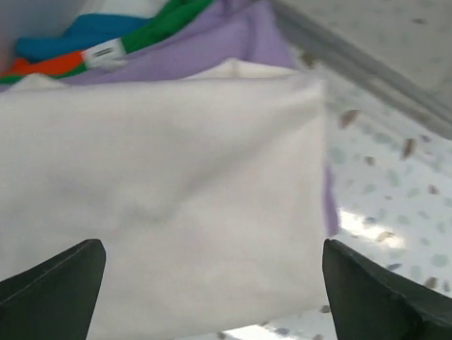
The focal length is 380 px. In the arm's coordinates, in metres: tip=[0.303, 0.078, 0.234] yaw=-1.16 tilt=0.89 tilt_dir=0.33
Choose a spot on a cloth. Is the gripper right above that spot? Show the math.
Cloth: at (192, 174)
Going straight down, the gripper lands at: (201, 226)
Gap right in the image ≈ -0.006 m
Gap up in the image ≈ 0.038 m
Image right, in the arm's axes = (cos(yaw), sin(yaw)) = (cos(-1.16), sin(-1.16)) = (0.399, -0.917)
Image up, in the arm's axes = (-sin(yaw), cos(yaw)) = (0.917, 0.399)
Move = gap right · image right + gap up · image up = -0.006 · (0.399, -0.917) + 0.038 · (0.917, 0.399) = (0.032, 0.021) m
Goal = tip + move = (0.303, 0.078) + (0.032, 0.021) = (0.335, 0.099) m
Length of the move = √(0.032² + 0.021²) = 0.038 m
Lined up (within 0.02 m)? 0.038 ≥ 0.02, so no
